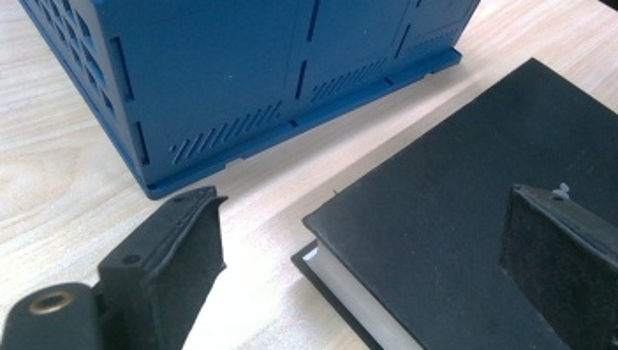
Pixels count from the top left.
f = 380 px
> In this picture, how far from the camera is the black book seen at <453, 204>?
16.2 cm.
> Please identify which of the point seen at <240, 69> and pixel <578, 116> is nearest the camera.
The point seen at <240, 69>.
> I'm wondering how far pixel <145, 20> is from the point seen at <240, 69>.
4.8 cm.
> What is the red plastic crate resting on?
The crate is blue; it's on a light wood-grain surface.
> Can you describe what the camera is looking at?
A black hardcover book lies on a light wood-grain surface, with a blue plastic crate with slotted sides behind it. The dark fingers of a gripper reach in from the left and right edges of the view.
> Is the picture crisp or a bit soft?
A bit soft and grainy
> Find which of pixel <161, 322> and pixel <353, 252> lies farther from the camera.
Pixel <353, 252>.
